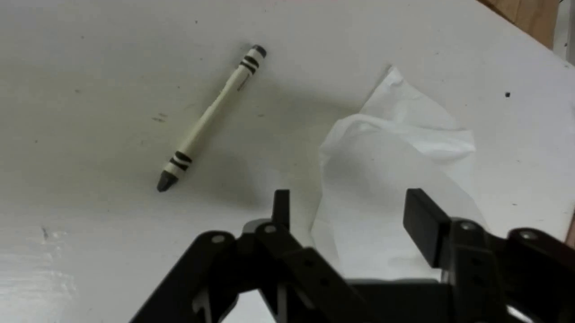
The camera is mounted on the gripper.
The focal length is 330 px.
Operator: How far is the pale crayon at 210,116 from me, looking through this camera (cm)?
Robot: 16.5 centimetres, roughly.
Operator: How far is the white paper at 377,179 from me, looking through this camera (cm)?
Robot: 21.5 centimetres, roughly.
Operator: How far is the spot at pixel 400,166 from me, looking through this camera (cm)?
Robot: 22.4 centimetres, roughly.
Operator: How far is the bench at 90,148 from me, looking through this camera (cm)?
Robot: 14.5 centimetres, roughly.
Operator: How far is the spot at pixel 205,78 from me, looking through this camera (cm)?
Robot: 16.6 centimetres, roughly.
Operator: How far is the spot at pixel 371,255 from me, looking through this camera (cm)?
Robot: 21.4 centimetres, roughly.
